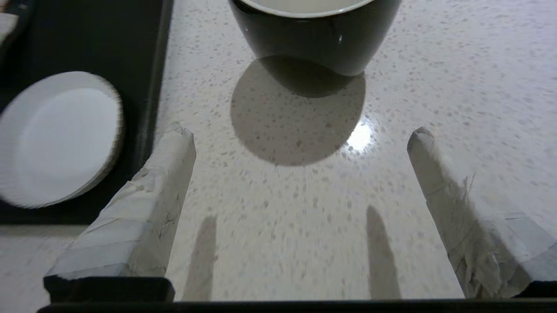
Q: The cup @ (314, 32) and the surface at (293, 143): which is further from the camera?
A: The surface at (293, 143).
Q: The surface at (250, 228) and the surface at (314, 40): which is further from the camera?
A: The surface at (250, 228).
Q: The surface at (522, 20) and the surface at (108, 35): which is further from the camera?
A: The surface at (108, 35).
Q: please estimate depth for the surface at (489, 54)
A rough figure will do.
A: 0.19 m.
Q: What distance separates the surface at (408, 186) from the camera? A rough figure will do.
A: 0.18 m.
